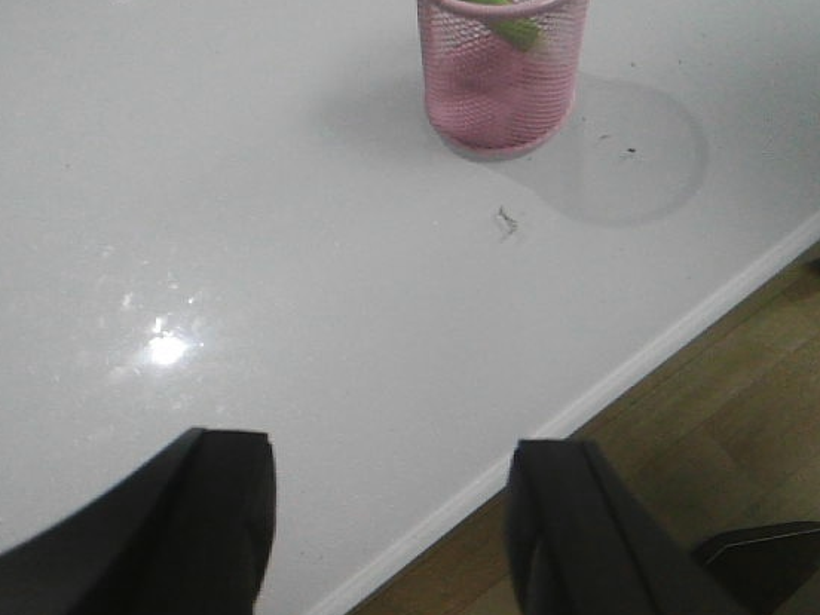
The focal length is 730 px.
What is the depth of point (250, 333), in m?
0.360
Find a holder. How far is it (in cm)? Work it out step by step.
Position in the image: (498, 70)
Edge pixels: (424, 77), (575, 77)
Apparent size = 575 - 424 = 151 px
Physical size ≈ 7.5 cm
Depth = focal length × physical size / apparent size = 730 × 7.5 / 151 = 36.3 cm
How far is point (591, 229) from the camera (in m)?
0.362
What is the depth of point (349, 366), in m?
0.347
